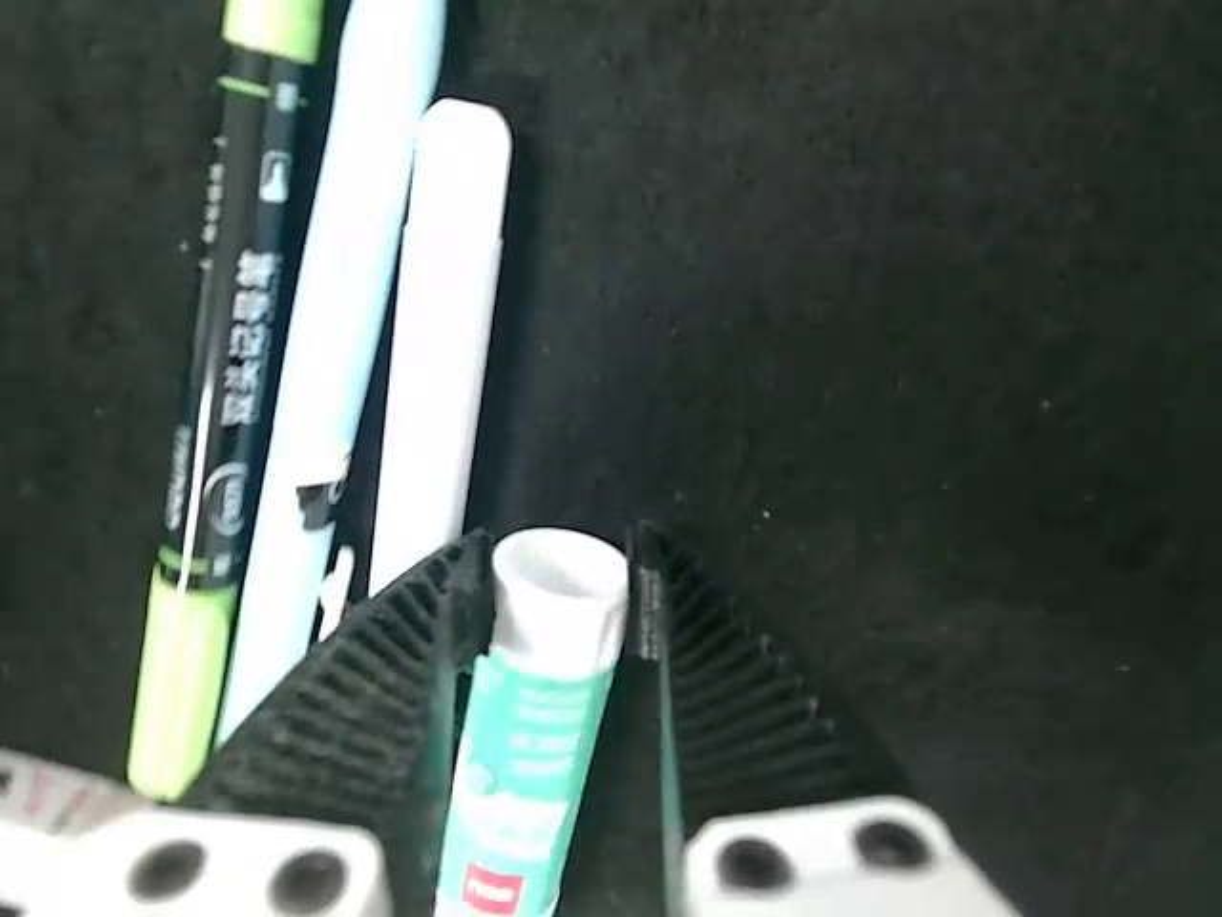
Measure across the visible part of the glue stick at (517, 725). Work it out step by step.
Actual size ≈ 2.0 cm
Edges: (466, 716), (594, 739)
Apparent size = sqrt((594 - 466)^2 + (739 - 716)^2) = 130 px
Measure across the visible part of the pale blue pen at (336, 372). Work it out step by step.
Actual size ≈ 1.1 cm
Edges: (284, 363), (368, 378)
Apparent size = sqrt((368 - 284)^2 + (378 - 363)^2) = 85 px
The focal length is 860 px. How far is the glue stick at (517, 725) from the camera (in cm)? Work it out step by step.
Distance from the camera = focal length * actual size / apparent size = 860 * 2.0 / 130 = 13.2 cm
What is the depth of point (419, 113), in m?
0.104
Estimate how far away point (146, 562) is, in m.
0.135
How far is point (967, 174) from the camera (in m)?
0.111
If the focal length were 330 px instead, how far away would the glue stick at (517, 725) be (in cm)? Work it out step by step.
Distance from the camera = focal length * actual size / apparent size = 330 * 2.0 / 130 = 5.1 cm
